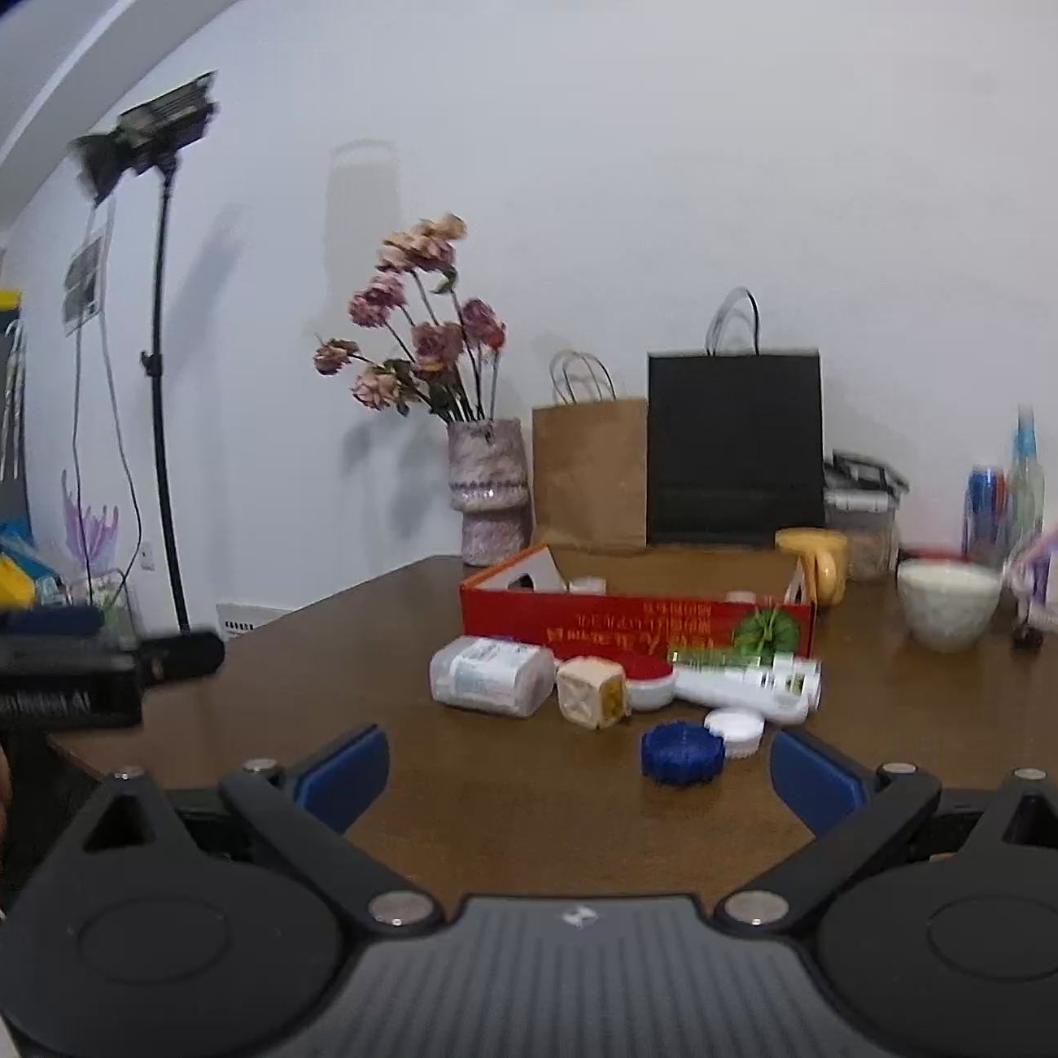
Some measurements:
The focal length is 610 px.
What would you say the width of the beige cube is? I need it in mm. Reply in plain English.
The breadth of the beige cube is about 54 mm.
If you measured from the camera, would the blue ridged cap or the red cardboard box be closer? Reply in plain English.
Looking at the blue ridged cap and the red cardboard box, what sits nearer the lens is the blue ridged cap.
Camera-wise, the white tube or the white bowl, which is closer? Reply in plain English.
Of the white tube and the white bowl, nearest the camera position is the white tube.
More than 86 mm wide: is that true of the blue ridged cap? (Y/N)
N
Need depth of the beige cube from the camera. I need it in mm. Reply in plain English.
As far as I can tell, the beige cube is 434 mm from the camera.
